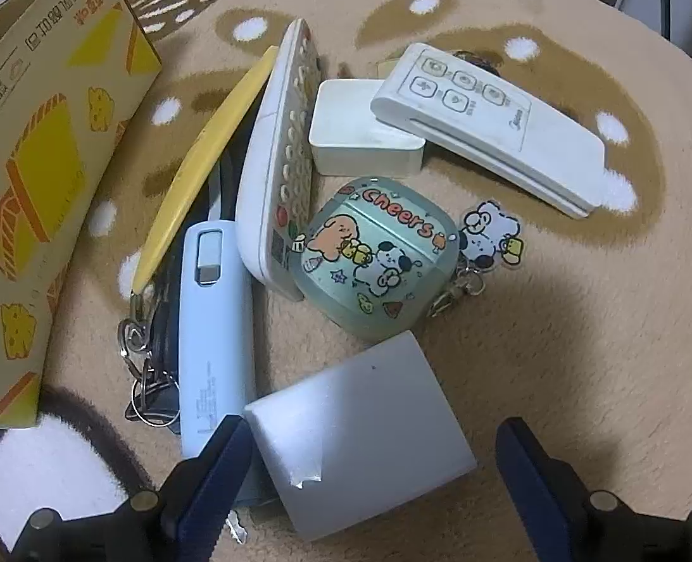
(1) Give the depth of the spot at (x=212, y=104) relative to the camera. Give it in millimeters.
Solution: The spot at (x=212, y=104) sits about 203 millimeters away.
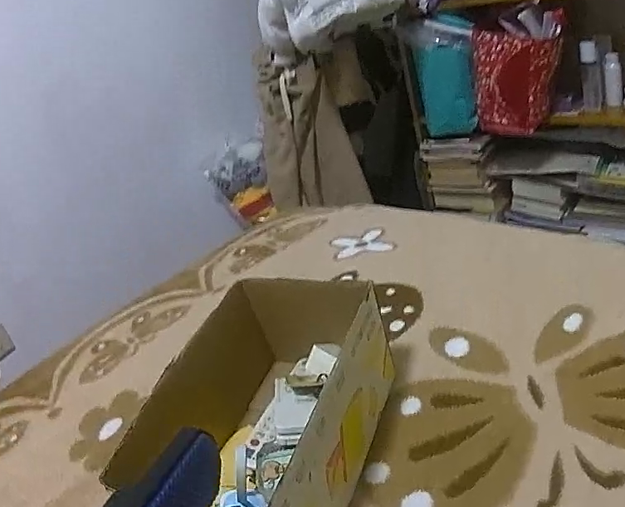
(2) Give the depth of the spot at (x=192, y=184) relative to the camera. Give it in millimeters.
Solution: The spot at (x=192, y=184) sits about 1623 millimeters away.
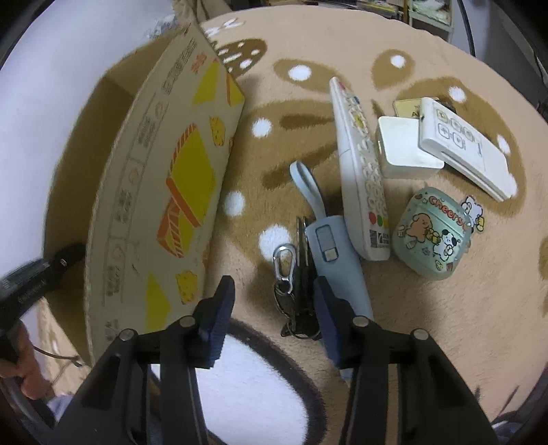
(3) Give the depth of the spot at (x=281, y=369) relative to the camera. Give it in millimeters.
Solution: The spot at (x=281, y=369) sits about 136 millimeters away.
